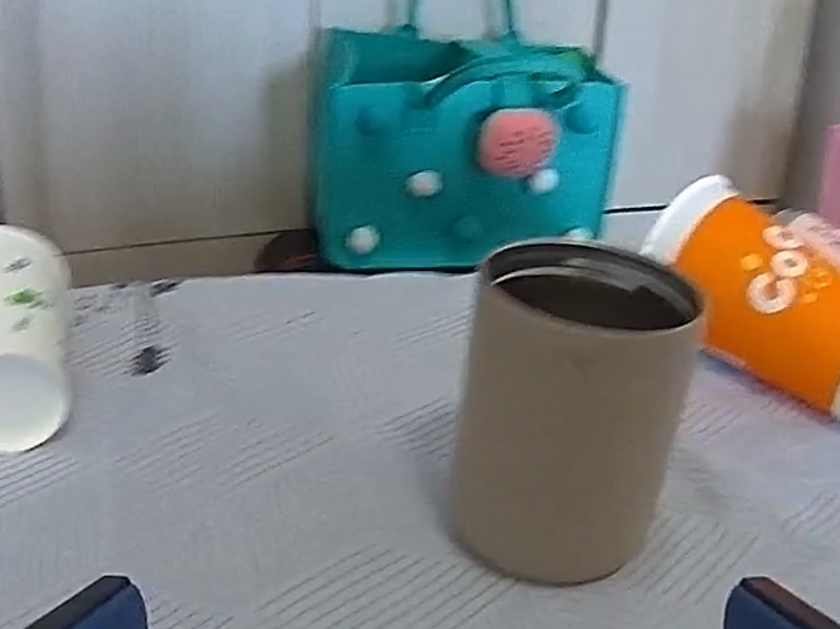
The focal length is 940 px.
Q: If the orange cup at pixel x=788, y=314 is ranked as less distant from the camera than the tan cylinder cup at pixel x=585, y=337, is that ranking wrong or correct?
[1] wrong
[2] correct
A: 1
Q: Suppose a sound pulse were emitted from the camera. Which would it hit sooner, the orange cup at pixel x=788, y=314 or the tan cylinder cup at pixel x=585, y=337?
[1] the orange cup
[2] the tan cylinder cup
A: 2
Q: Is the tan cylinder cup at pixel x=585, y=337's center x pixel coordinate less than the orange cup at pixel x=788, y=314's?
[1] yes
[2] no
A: 1
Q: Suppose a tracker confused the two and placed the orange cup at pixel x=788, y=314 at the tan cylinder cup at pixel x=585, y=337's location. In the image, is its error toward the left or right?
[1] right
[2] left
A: 2
